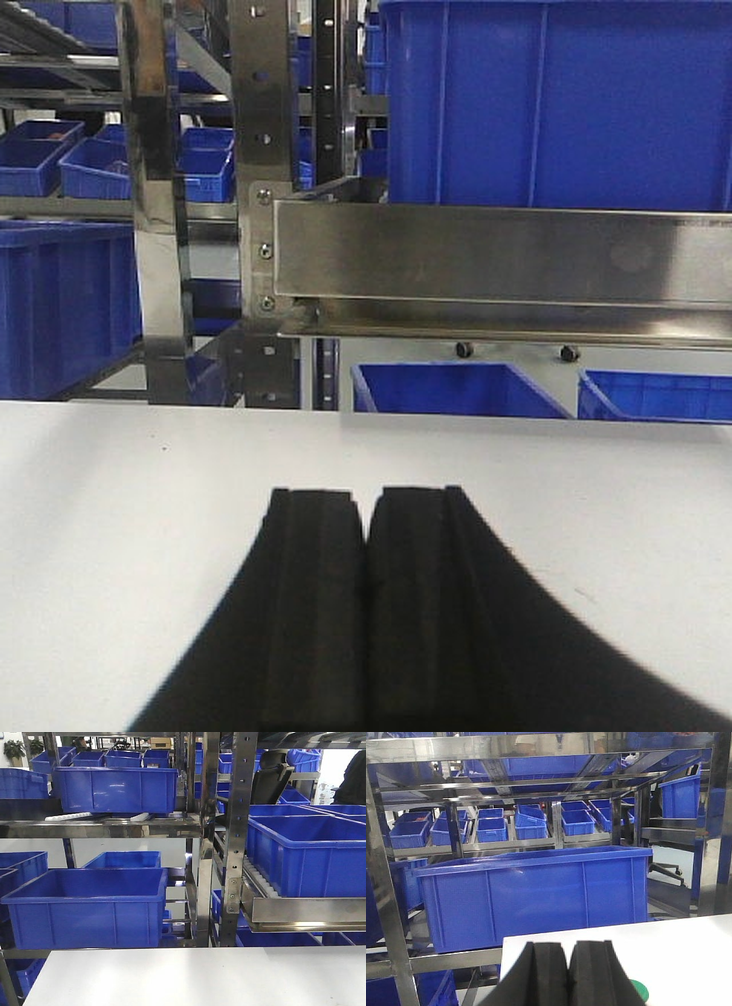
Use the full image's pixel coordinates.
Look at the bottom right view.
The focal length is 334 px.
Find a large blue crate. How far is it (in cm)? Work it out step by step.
Position in the image: (536, 895)
Endpoints: (426, 909), (646, 883)
Span in the image = √((646 − 426)² + (909 − 883)²) = 222 px
True span ≈ 44.0 cm
Distance from the camera = focal length × true span ÷ span in the image = 334 × 44.0 ÷ 222 = 66.2 cm
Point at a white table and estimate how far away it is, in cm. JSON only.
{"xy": [711, 968], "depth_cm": 47.8}
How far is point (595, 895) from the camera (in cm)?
67.6
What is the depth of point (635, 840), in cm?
135.5
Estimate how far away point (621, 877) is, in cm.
67.6
